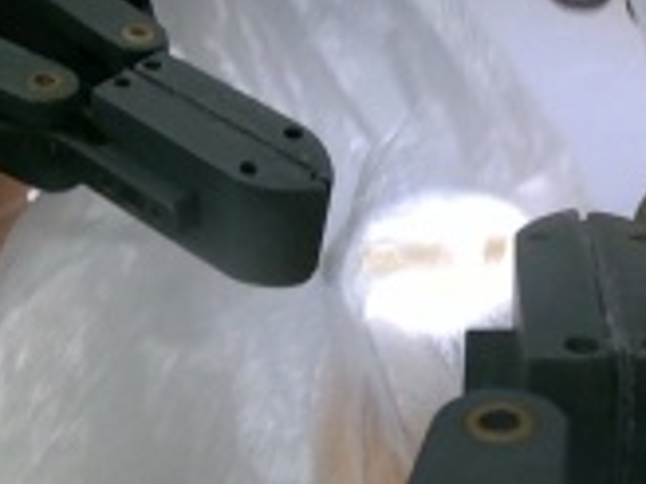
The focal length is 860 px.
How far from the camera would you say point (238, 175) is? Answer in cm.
13.6 cm.
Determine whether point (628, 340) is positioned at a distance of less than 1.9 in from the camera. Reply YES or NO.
NO.
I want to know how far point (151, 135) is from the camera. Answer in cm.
14.2 cm.
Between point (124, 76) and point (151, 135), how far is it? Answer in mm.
13 mm.
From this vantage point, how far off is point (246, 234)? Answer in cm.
14.2 cm.
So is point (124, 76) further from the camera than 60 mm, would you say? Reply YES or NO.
YES.
